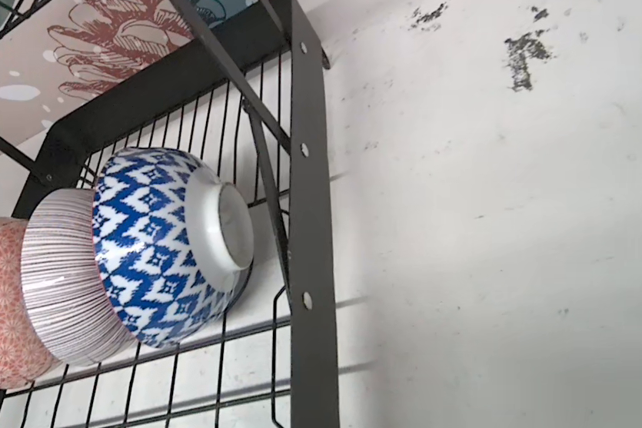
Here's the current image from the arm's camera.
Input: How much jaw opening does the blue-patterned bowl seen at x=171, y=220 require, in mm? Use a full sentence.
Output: The estimated width of the blue-patterned bowl seen at x=171, y=220 is 90 millimetres.
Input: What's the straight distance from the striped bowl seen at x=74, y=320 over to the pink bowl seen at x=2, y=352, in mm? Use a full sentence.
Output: The actual distance between the striped bowl seen at x=74, y=320 and the pink bowl seen at x=2, y=352 is close to 70 millimetres.
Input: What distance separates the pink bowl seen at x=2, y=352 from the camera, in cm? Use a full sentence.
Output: The range from the camera to the pink bowl seen at x=2, y=352 is 33.5 centimetres.
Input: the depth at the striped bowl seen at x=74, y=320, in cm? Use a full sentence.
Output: The depth of the striped bowl seen at x=74, y=320 is 30.3 centimetres.
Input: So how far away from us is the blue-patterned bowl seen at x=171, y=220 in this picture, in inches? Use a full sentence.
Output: Seen from the camera, the blue-patterned bowl seen at x=171, y=220 lies at a depth of 10.6 inches.
